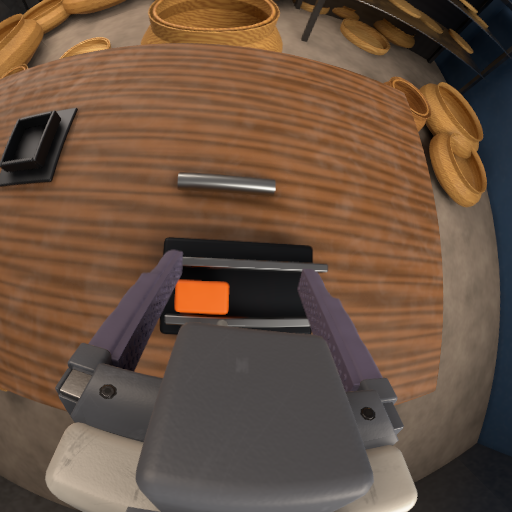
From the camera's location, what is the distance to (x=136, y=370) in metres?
0.28

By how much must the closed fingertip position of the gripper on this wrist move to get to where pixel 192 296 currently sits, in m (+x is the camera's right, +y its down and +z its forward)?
(-0.048, 0.026, 0.052)

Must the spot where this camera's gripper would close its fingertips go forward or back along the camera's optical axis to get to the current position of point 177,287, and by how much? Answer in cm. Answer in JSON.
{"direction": "forward", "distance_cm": 5.1}

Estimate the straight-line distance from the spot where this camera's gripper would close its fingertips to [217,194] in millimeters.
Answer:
198

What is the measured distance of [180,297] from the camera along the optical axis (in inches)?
8.56

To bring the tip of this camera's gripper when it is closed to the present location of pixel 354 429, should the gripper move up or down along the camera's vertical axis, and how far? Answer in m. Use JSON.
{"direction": "down", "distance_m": 0.016}

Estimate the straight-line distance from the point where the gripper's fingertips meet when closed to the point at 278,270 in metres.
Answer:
0.11

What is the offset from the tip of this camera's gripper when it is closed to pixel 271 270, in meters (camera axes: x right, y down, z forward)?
(0.027, 0.006, 0.105)

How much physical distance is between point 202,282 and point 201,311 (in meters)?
0.03

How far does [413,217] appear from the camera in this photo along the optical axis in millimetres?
394

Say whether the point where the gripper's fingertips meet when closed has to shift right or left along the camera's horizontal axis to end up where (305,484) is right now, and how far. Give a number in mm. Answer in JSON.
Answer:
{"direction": "right", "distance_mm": 16}

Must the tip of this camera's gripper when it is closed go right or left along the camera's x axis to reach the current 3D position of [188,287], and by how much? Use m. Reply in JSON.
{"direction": "left", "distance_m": 0.052}

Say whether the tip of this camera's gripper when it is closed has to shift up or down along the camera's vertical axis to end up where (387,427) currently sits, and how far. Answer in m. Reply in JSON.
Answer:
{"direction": "down", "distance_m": 0.035}

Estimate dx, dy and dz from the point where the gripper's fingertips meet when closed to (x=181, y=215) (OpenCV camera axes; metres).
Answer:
(-0.090, -0.065, 0.155)

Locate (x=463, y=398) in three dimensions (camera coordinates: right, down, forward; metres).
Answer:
(1.633, 1.122, 1.255)

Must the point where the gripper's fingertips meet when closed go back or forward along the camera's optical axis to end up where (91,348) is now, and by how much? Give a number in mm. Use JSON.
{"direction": "back", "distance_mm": 102}

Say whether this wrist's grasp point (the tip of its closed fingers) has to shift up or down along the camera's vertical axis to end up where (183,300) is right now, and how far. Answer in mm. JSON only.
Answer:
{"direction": "down", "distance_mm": 30}

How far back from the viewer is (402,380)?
34.5 centimetres

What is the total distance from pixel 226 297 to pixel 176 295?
1.81 inches

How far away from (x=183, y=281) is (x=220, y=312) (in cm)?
4.4
